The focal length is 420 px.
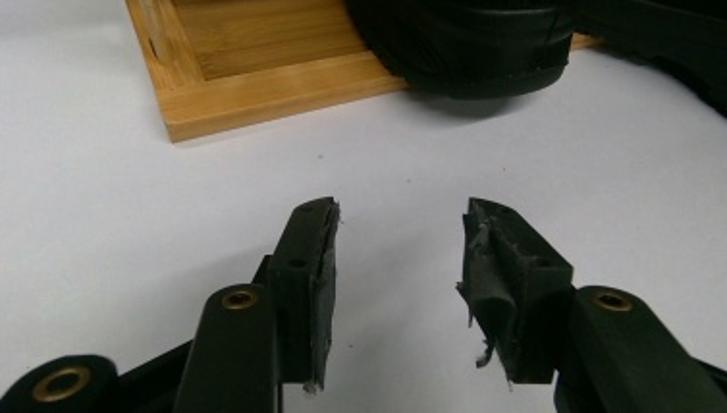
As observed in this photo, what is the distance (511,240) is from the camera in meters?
0.083

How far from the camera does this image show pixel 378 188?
17.0 cm

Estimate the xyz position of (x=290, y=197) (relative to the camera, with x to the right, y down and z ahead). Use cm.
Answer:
(-2.8, -0.3, 16.1)

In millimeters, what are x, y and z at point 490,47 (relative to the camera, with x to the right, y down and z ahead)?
(49, -62, 162)

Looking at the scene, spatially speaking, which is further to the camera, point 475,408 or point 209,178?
point 209,178

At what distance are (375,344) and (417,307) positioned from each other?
0.020 meters

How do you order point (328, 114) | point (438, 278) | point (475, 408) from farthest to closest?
point (328, 114), point (438, 278), point (475, 408)

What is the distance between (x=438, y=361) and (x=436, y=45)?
121mm

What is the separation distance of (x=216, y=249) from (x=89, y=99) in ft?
0.297

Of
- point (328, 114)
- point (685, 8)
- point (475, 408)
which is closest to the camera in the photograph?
point (475, 408)

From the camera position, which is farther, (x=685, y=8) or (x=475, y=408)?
(x=685, y=8)

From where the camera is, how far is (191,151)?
16.6 centimetres

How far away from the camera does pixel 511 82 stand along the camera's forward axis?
6.80 inches

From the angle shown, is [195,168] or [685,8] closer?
[195,168]

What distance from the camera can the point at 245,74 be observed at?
0.180 m

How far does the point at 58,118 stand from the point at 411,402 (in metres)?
0.170

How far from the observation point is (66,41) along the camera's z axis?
0.190 meters

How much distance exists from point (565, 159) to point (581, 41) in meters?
0.097

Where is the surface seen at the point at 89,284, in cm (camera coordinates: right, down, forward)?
(-8.7, 2.5, 13.2)

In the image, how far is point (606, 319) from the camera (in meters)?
0.065

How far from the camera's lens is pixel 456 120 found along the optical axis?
19.9 cm

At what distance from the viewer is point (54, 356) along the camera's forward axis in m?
0.120

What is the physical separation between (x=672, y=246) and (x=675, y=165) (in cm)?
5.2
